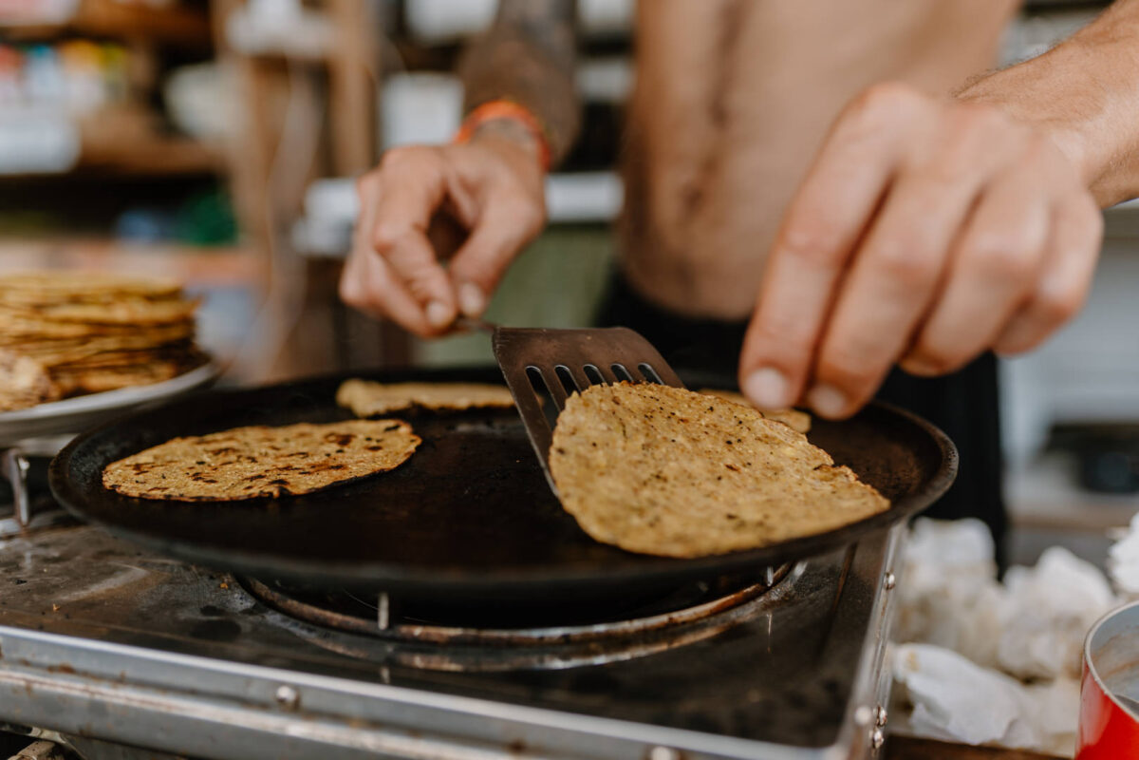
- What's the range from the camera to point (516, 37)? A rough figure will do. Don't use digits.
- Seventy-eight centimetres.
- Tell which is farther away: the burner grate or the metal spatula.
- The metal spatula.
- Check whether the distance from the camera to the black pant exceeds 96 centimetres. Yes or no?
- No.
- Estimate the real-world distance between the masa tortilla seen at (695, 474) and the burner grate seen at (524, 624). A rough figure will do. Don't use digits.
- Nine centimetres.
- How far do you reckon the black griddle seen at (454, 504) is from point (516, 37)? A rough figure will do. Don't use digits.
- Forty-six centimetres.
